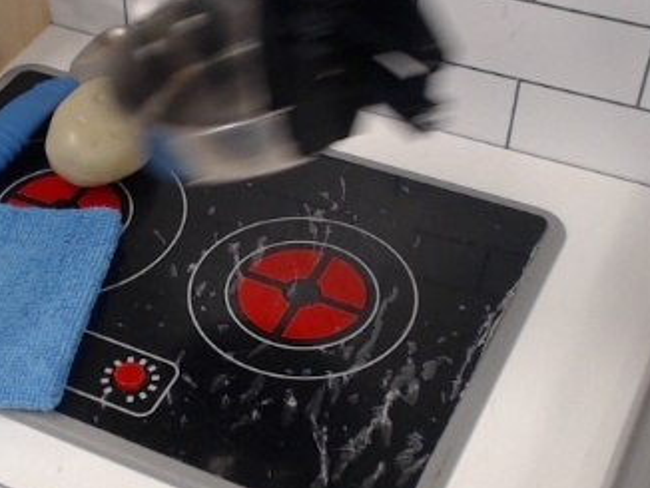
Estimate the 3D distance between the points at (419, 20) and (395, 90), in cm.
2.1
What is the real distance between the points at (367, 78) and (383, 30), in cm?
1.8
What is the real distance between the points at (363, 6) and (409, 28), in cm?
1.6
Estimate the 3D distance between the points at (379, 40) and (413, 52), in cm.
1.0
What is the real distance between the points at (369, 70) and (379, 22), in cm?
1.8
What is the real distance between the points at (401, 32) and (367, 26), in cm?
1.0
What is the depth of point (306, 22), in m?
0.379
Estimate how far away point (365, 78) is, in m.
0.363
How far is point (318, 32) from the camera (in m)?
0.376
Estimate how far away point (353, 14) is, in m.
0.352
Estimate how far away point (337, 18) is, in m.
0.352
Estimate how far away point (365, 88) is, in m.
0.365
